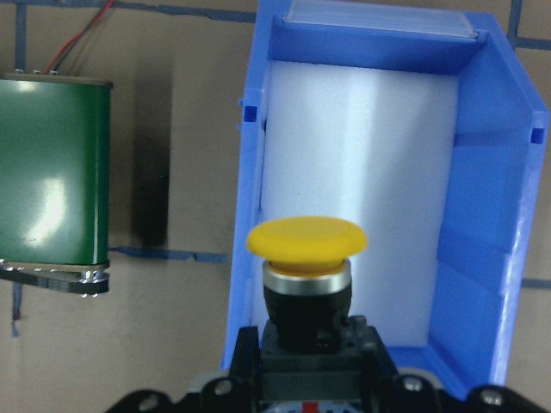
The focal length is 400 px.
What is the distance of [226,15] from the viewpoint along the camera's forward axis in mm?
384

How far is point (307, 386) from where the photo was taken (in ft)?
0.426

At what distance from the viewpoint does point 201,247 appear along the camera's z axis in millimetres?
414

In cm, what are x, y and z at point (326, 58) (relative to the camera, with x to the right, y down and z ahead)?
(4.4, -13.1, 35.4)

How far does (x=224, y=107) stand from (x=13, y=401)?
0.392 m

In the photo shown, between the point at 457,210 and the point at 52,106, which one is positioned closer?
the point at 52,106

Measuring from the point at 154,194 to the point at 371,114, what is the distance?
0.225 meters

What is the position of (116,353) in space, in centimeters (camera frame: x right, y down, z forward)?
(-17.2, 15.7, 42.8)

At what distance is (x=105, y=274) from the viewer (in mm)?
354

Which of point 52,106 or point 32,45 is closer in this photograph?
point 52,106

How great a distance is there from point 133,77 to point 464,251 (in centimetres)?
34.4

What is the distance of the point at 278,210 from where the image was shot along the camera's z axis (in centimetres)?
37.5

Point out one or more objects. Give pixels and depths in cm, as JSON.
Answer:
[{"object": "yellow button", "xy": [306, 241], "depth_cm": 14.0}]

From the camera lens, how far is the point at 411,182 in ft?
1.224

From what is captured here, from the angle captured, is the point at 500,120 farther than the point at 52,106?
No

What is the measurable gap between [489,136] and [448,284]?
0.135 m

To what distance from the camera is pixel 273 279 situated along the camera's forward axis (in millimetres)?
139

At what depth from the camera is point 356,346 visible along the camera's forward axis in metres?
0.140
